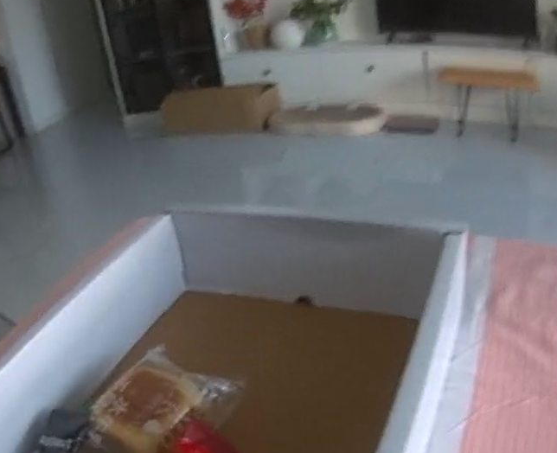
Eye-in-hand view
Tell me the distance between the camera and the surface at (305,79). About 3.03 m.
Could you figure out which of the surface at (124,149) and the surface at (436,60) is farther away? The surface at (124,149).
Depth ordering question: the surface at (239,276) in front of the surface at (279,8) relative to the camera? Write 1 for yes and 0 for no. 1
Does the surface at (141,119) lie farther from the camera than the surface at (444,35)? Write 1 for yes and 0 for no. 1
